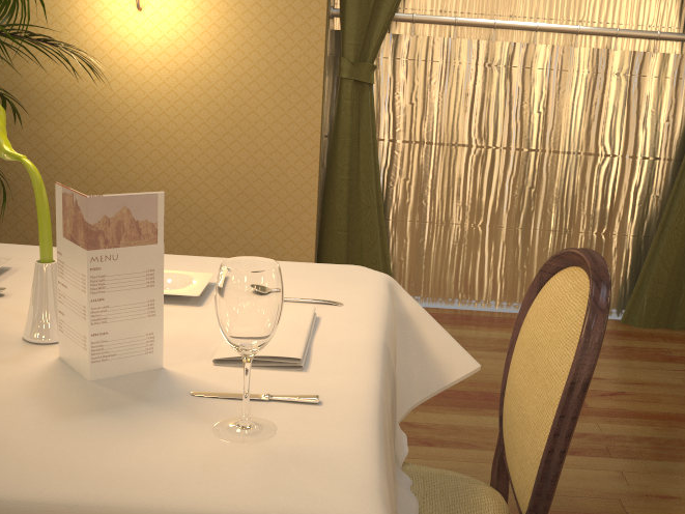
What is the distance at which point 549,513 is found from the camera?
254 cm

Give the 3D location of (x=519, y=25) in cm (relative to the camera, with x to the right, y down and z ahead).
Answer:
(79, -103, 407)

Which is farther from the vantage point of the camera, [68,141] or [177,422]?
[68,141]

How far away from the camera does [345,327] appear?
5.43 feet

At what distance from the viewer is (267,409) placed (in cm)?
129

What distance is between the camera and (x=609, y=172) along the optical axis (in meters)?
4.22

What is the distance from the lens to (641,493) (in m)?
2.67

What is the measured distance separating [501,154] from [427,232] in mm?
500

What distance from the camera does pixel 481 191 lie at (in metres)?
4.27

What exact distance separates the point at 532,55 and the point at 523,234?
0.83 m

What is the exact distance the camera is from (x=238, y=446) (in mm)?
1180

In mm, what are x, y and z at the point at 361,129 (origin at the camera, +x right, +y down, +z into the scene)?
(84, -569, 4085)

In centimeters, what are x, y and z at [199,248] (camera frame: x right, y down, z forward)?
(-65, -4, 422)

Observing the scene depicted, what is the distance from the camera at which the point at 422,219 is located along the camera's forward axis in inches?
170

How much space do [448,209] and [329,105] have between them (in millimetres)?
737

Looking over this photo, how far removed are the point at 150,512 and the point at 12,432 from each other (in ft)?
0.87

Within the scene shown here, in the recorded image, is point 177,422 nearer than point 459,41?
Yes

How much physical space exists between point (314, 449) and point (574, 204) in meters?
3.33

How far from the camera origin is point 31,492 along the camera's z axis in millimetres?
1048

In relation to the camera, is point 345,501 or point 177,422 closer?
point 345,501

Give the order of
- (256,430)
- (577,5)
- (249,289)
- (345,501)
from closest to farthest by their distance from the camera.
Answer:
1. (345,501)
2. (249,289)
3. (256,430)
4. (577,5)

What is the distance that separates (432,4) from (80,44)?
1554mm

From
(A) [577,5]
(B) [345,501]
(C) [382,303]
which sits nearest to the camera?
(B) [345,501]
